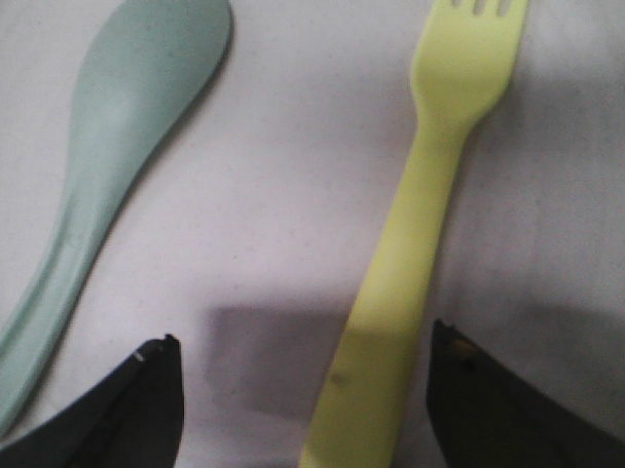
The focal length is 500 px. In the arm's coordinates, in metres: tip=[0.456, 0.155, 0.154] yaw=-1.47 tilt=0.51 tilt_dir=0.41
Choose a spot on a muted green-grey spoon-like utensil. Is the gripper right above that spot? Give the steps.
Muted green-grey spoon-like utensil: pixel (155, 53)
Going straight down, the gripper lands at: (319, 359)
Error right in the image ≈ -0.038 m
Error up in the image ≈ 0.082 m
Image right, in the arm's axes = (cos(yaw), sin(yaw)) = (cos(-1.47), sin(-1.47)) = (0.101, -0.995)
Image up, in the arm's axes = (-sin(yaw), cos(yaw)) = (0.995, 0.101)
Move = error right × image right + error up × image up = -0.038 × (0.101, -0.995) + 0.082 × (0.995, 0.101) = (0.078, 0.046) m
Goal = tip + move = (0.456, 0.155) + (0.078, 0.046) = (0.534, 0.201) m
Distance to move = √(0.078² + 0.046²) = 0.091 m
Lined up (within 0.02 m)? 0.091 ≥ 0.02, so no
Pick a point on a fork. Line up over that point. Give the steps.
Fork: pixel (464, 62)
Going straight down, the gripper lands at: (319, 359)
Error right in the image ≈ 0.042 m
Error up in the image ≈ 0.077 m
Image right, in the arm's axes = (cos(yaw), sin(yaw)) = (cos(-1.47), sin(-1.47)) = (0.101, -0.995)
Image up, in the arm's axes = (-sin(yaw), cos(yaw)) = (0.995, 0.101)
Move = error right × image right + error up × image up = 0.042 × (0.101, -0.995) + 0.077 × (0.995, 0.101) = (0.081, -0.034) m
Goal = tip + move = (0.456, 0.155) + (0.081, -0.034) = (0.537, 0.121) m
Distance to move = √(0.081² + (-0.034)²) = 0.088 m
Lined up before moving (within 0.02 m)? 0.088 ≥ 0.02, so no
